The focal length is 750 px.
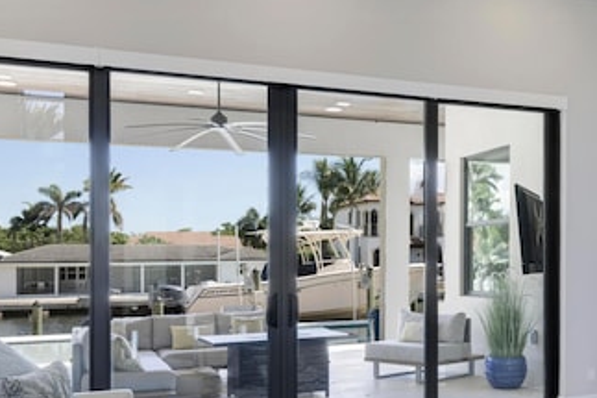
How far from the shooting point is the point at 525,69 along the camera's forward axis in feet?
19.1

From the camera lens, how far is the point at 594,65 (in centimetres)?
601

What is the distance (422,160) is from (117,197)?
86.5 inches

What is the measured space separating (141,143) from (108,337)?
1.25 meters

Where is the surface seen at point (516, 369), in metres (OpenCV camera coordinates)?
(1.75, 1.37, 5.79)

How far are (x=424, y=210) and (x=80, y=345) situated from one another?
2572 mm

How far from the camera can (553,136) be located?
5938mm

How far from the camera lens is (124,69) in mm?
4966

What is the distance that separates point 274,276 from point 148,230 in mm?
867

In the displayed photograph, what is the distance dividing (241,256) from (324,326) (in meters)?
0.77

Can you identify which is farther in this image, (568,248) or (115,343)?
(568,248)

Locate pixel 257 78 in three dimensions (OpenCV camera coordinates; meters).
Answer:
(-0.25, -0.79, 5.17)

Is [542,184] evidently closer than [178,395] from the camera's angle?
No

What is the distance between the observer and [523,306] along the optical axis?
5.85 meters

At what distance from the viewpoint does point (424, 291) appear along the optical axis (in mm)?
5569

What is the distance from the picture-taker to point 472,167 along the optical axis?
5.85 meters

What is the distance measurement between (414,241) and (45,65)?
271 cm

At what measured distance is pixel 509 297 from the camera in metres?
5.84

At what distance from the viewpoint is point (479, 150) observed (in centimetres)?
585

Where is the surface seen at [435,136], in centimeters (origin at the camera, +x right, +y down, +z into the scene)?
(104, -47, 565)
